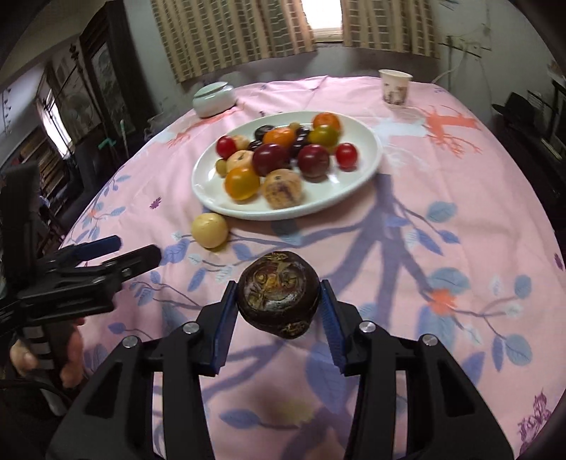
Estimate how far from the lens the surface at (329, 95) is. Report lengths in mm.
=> 474 millimeters
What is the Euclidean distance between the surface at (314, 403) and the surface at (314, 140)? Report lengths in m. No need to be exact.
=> 0.29 meters
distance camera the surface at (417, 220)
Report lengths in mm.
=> 191 millimeters
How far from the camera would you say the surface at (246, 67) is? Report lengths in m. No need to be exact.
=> 1.01 meters
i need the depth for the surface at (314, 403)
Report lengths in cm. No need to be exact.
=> 11 centimeters
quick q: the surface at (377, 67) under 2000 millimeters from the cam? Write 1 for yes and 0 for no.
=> 1
